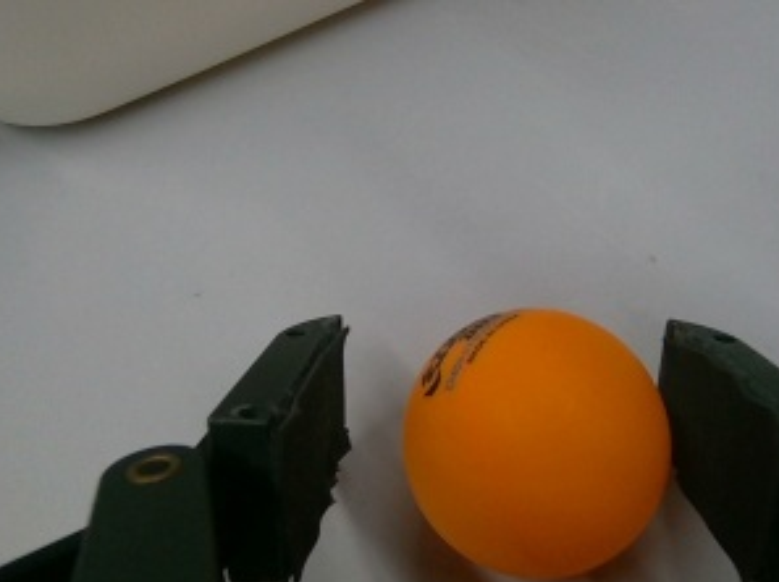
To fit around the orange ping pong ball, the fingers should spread 3.8 cm.
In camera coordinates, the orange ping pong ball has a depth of 7.3 cm.
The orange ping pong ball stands 3.8 cm high.
